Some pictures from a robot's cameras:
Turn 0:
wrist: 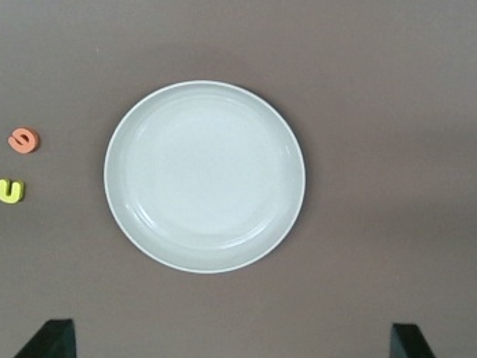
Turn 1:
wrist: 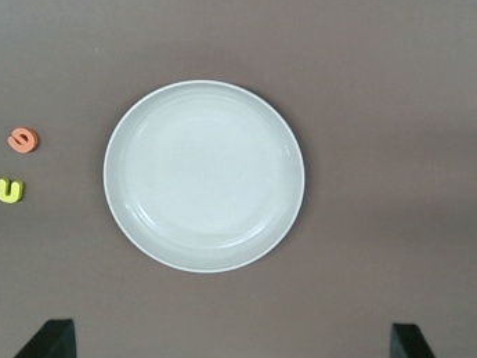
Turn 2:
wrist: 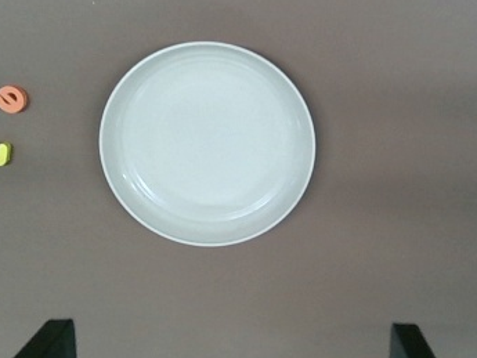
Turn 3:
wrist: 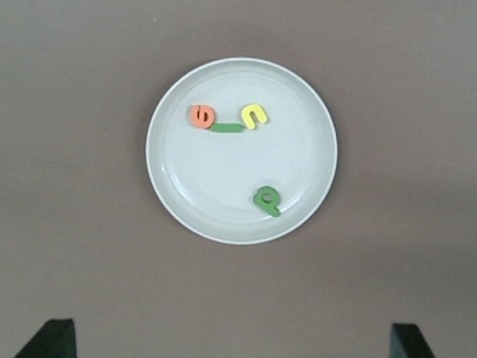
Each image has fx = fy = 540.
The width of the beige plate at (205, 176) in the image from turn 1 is 20.1 centimetres.
